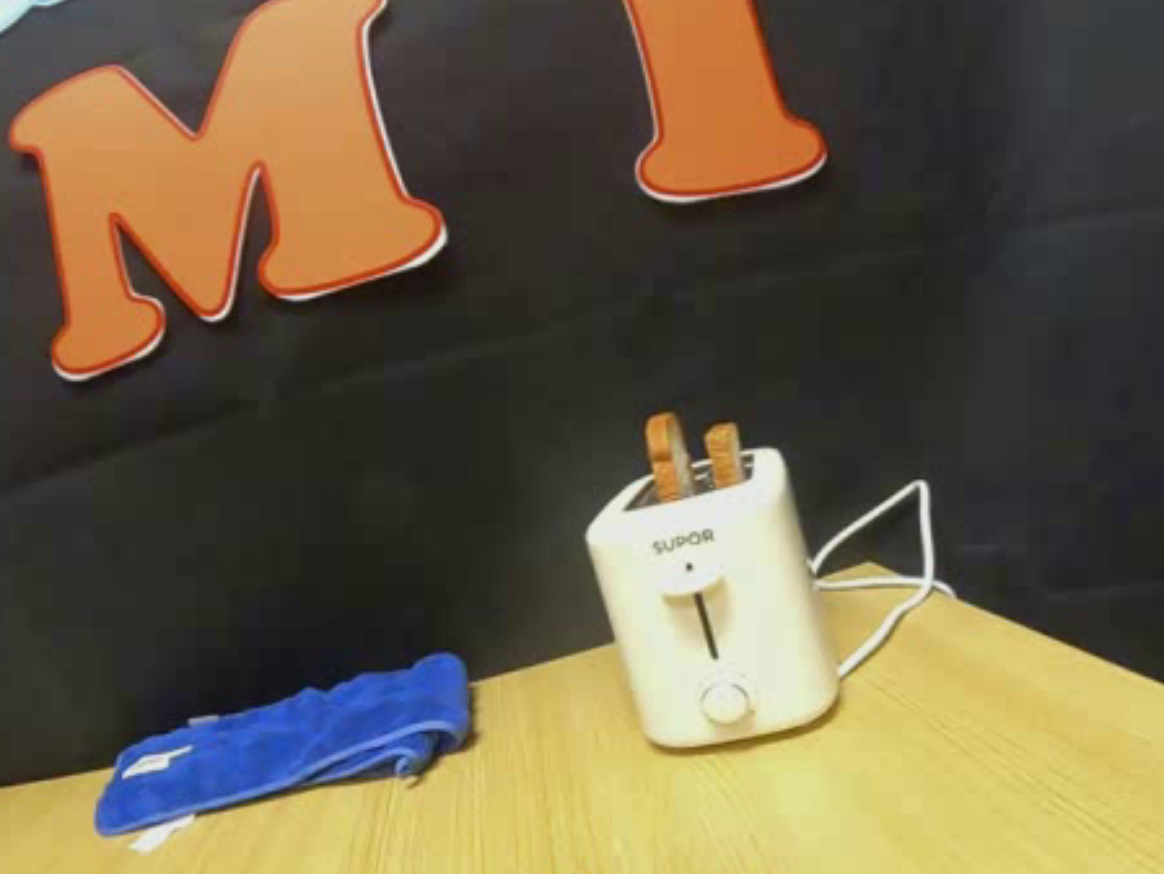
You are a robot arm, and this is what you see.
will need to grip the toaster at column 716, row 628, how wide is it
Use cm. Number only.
11.2
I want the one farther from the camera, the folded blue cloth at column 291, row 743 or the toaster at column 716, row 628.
folded blue cloth
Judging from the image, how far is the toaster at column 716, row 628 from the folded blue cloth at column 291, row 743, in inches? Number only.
13.9
